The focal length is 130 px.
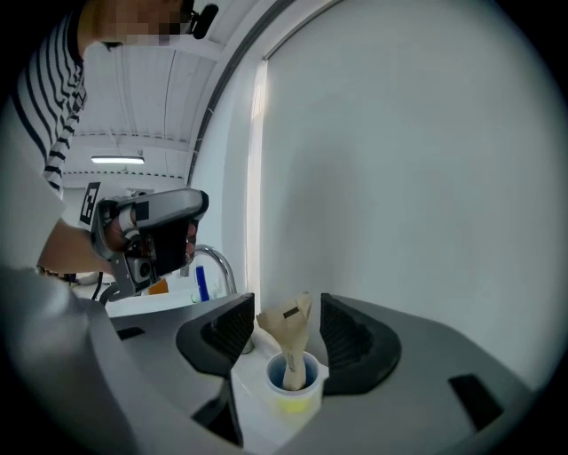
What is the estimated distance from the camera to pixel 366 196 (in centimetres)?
28.3

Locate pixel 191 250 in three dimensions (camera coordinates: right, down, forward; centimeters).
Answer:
(-13.0, 3.1, 16.2)

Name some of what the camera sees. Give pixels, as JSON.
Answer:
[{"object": "small blue-rimmed cup", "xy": [292, 397]}]

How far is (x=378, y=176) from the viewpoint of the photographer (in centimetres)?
25.9

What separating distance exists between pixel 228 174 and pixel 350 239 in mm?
536

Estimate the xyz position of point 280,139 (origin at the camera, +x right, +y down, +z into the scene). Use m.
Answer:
(-0.023, -0.382, 0.514)

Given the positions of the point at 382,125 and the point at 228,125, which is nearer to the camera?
the point at 382,125

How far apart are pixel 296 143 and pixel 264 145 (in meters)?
0.24

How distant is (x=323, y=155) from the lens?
0.36 meters

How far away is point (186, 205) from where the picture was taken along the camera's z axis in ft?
0.41

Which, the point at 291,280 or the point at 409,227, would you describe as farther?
the point at 291,280

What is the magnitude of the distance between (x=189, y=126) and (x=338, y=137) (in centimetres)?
265.2

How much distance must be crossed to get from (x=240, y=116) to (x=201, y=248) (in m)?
0.71

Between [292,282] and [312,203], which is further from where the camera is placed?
[292,282]

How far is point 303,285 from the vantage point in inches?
16.23

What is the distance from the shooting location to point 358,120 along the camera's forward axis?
10.99 inches

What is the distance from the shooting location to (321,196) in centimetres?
37.1

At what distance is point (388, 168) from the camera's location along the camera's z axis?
24.2 cm
